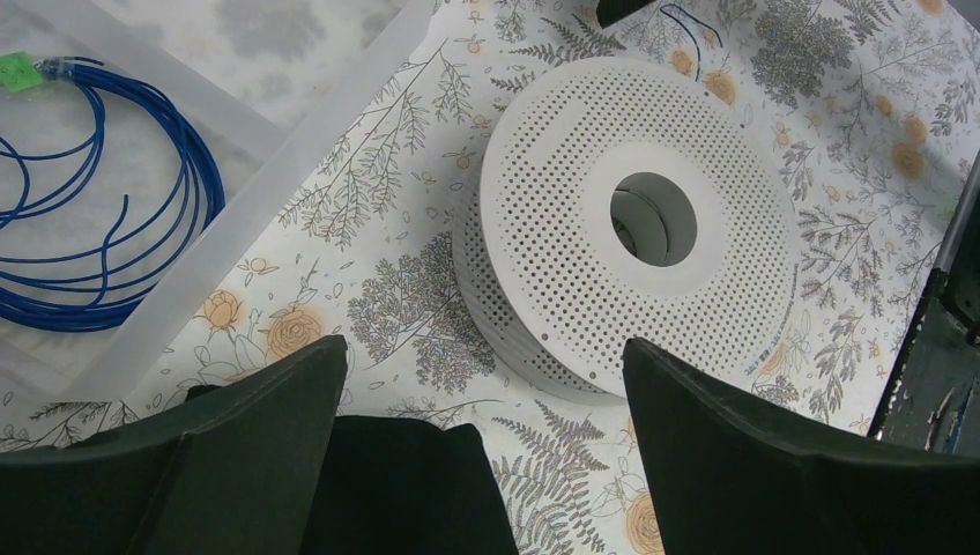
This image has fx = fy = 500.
Input: Estimate how much forward motion is left before the fingertips come level with the spool near (x=543, y=230). Give it in millimetres.
Output: 100 mm
Input: Estimate the distance between the camera and the black cloth near (x=405, y=486). Give it in millimetres.
Output: 226 mm
Input: Relative to my fingertips, how far to the side is the spool near (x=543, y=230)? Give it in millimetres.
Output: right 28 mm
